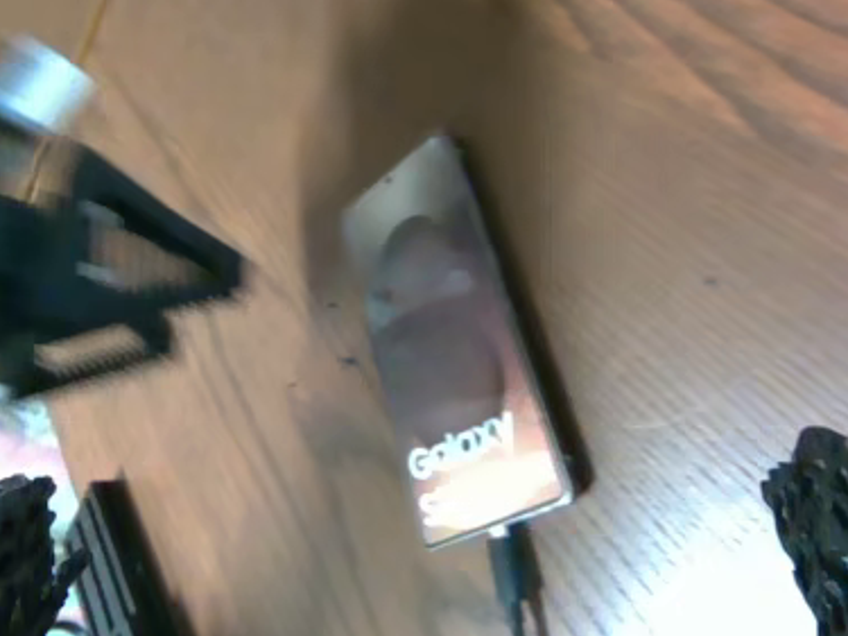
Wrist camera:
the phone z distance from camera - 0.278 metres
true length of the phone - 0.157 metres
